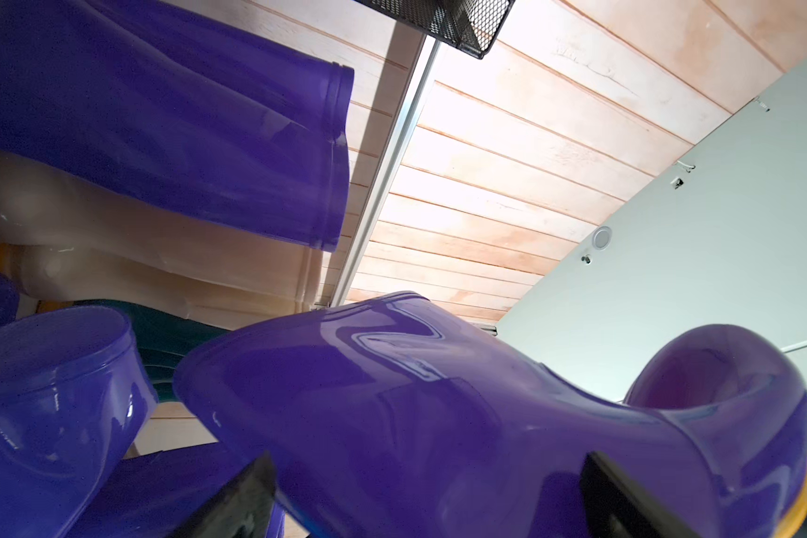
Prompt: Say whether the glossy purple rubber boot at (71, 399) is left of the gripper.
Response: yes

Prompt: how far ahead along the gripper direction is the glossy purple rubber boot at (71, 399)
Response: 6 centimetres

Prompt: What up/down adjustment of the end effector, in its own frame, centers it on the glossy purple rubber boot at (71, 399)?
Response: down by 3 centimetres

